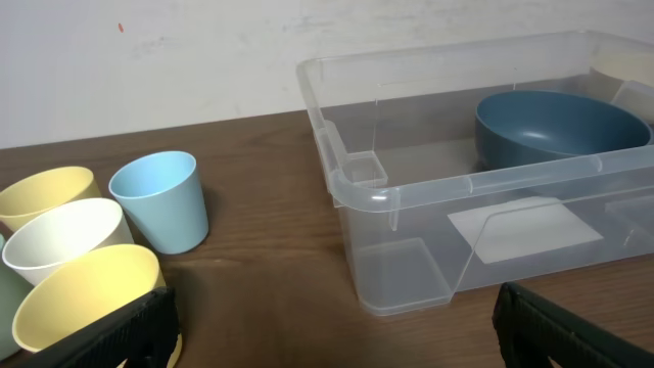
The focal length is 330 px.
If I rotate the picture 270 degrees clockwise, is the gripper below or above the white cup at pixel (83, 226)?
Above.
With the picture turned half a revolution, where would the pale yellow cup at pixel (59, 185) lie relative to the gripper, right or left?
Right.
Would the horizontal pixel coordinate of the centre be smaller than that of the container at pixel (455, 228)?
Yes.
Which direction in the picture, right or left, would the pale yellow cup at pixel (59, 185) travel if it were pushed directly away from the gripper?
Left.
